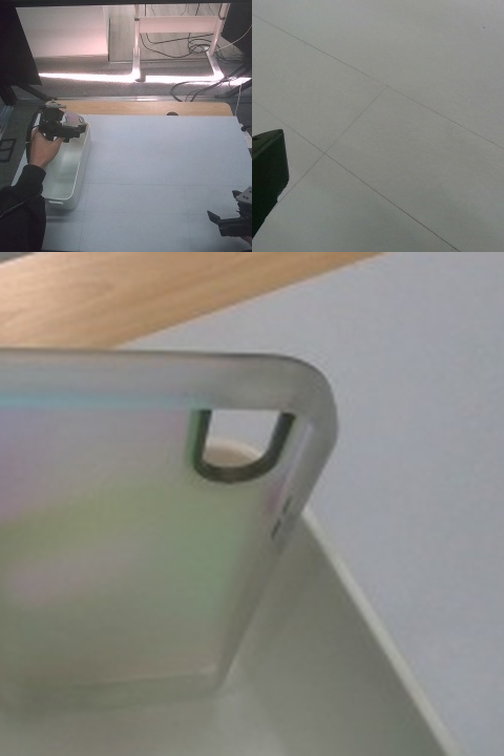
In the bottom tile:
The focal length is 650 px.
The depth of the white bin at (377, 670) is 0.142 m.
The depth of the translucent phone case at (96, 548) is 0.138 m.
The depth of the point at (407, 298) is 0.340 m.
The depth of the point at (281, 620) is 0.178 m.
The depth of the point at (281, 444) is 0.120 m.
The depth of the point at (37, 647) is 0.174 m.
